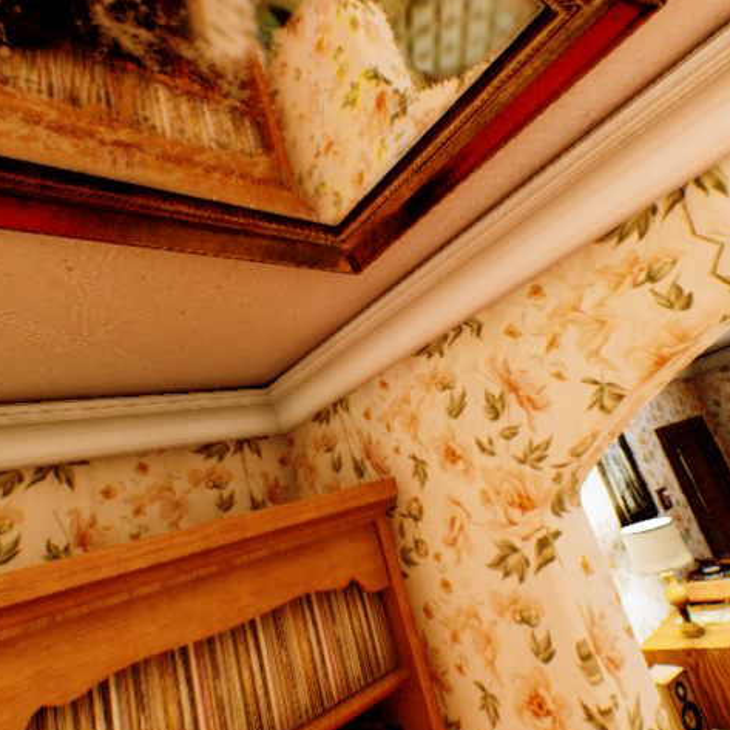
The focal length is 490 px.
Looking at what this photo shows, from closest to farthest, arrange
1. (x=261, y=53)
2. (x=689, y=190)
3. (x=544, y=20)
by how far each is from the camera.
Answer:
(x=261, y=53)
(x=544, y=20)
(x=689, y=190)

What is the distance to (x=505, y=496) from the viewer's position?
163 cm

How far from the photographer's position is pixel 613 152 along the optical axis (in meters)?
1.25

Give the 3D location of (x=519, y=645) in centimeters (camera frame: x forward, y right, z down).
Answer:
(161, 50, 90)

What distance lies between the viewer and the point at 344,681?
166 centimetres

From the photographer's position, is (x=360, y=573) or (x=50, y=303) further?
(x=360, y=573)

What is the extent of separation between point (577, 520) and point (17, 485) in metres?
2.02

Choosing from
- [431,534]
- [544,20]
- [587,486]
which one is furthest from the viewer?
[587,486]

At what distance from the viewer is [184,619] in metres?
1.39

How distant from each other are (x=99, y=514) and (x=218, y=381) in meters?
0.70

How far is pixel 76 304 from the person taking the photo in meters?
1.41

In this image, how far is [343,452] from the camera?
2288 millimetres

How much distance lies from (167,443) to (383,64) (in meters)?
1.86

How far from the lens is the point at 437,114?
105 cm

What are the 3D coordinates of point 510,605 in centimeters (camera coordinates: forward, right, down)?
(163, 48, 79)

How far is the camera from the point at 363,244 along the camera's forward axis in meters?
1.45

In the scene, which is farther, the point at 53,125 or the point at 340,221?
the point at 340,221

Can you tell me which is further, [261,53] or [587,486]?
[587,486]

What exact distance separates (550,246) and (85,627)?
5.22ft

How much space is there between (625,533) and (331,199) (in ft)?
12.2

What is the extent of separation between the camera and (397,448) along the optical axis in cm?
202

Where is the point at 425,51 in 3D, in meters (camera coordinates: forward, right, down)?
(0.89, 0.11, -0.58)

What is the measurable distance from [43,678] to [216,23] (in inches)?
55.0
